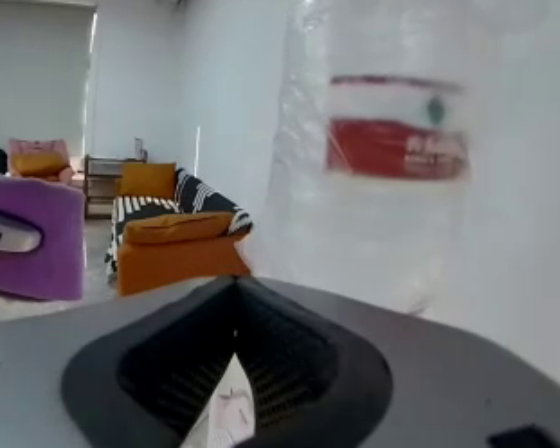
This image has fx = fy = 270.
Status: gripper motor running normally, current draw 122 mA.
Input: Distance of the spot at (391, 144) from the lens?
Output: ~0.24 meters
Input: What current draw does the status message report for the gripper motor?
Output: The reported current draw is 122 mA.
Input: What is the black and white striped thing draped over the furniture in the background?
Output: It is a fabric throw or cover.
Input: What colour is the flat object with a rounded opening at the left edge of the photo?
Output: Purple
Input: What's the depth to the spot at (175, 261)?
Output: ~1.25 meters
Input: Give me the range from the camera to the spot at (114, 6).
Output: ~2.07 meters
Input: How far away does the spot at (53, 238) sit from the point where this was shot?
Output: ~0.23 meters
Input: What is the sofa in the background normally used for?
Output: It is used for sitting or relaxing on.
